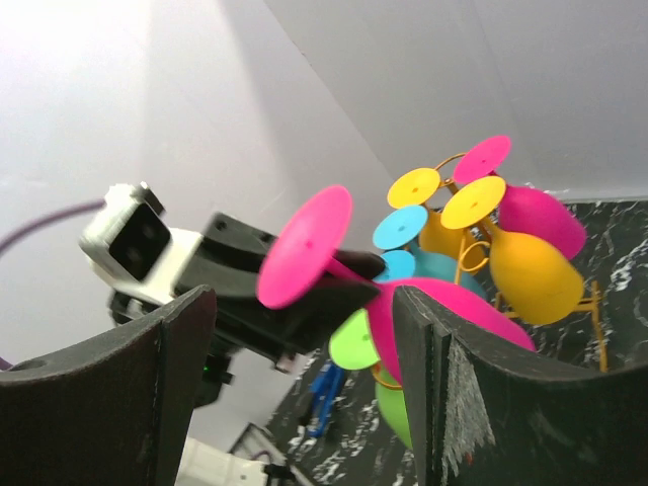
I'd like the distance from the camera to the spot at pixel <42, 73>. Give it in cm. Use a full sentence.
Along the camera's viewing axis, the spot at pixel <42, 73> is 68.2 centimeters out.
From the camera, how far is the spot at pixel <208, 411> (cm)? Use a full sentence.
The estimated depth of the spot at pixel <208, 411> from the camera is 88.2 centimeters.
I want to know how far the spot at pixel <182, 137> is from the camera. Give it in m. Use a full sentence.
In camera coordinates, the spot at pixel <182, 137> has a depth of 0.817 meters.
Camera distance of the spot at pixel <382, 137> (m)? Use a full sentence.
Looking through the camera, the spot at pixel <382, 137> is about 1.033 meters away.
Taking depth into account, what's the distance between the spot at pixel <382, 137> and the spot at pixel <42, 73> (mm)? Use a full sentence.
The spot at pixel <42, 73> lies at a distance from the spot at pixel <382, 137> of about 729 millimeters.
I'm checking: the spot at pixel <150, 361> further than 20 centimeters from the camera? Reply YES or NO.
NO
